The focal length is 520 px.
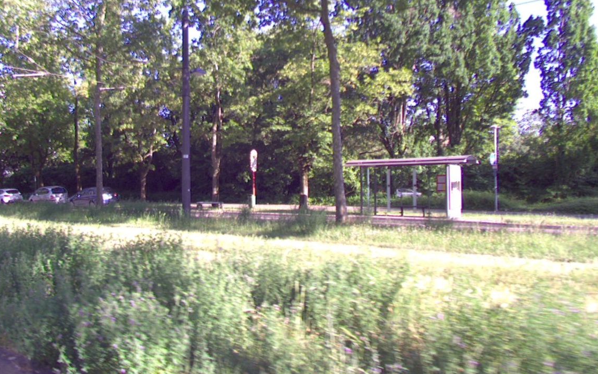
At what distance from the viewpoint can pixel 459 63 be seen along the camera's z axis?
3016 cm

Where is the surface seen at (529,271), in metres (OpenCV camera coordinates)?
(3.37, 1.21, 8.19)

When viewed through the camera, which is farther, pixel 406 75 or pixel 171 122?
pixel 171 122

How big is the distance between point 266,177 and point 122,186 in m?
19.1

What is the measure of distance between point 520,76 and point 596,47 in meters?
4.27

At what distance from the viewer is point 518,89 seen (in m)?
32.7

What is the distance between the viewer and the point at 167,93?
37171mm

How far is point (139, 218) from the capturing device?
19.5 m

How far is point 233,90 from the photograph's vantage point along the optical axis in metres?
35.7

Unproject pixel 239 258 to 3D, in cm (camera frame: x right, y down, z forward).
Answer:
(-114, 131, 977)

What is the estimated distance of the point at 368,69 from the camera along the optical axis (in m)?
31.9

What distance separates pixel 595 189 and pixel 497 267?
91.1 ft

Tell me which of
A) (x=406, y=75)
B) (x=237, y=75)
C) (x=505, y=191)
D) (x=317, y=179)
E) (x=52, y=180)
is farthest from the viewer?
(x=52, y=180)

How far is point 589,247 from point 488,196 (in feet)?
68.3

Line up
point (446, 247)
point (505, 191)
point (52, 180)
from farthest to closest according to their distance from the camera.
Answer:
point (52, 180), point (505, 191), point (446, 247)

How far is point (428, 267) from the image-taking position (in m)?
8.70

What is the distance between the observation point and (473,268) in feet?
28.2

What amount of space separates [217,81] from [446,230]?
20480 mm

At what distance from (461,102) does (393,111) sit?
19.9 feet

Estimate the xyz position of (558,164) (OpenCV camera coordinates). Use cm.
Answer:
(1506, -128, 3254)

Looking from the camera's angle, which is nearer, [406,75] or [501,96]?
[406,75]

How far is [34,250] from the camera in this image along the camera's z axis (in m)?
7.45
